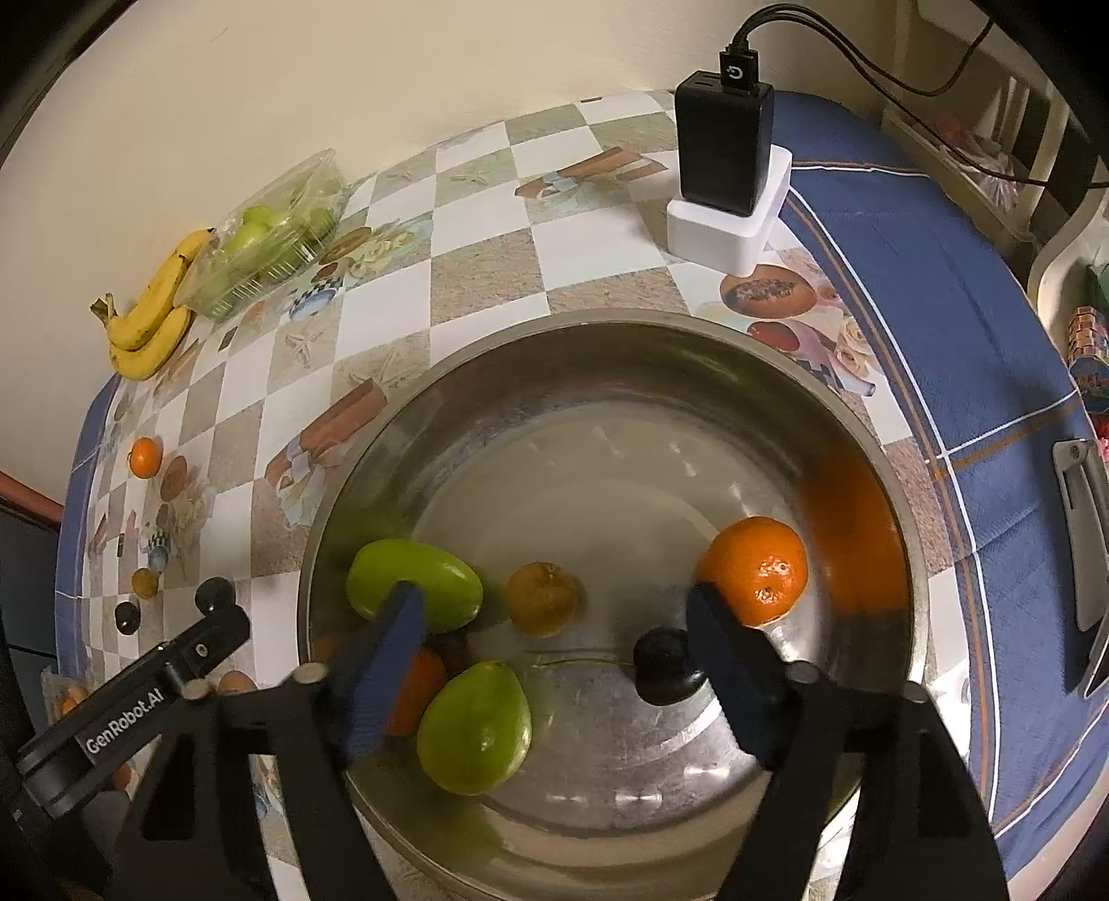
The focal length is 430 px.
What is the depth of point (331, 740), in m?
0.06
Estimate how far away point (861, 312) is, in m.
0.17
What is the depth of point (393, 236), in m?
0.26
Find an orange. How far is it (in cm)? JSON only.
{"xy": [756, 564], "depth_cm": 11.8}
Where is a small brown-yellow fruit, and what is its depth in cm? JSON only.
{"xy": [540, 592], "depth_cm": 14.0}
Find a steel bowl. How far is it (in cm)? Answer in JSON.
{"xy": [602, 442], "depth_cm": 17.3}
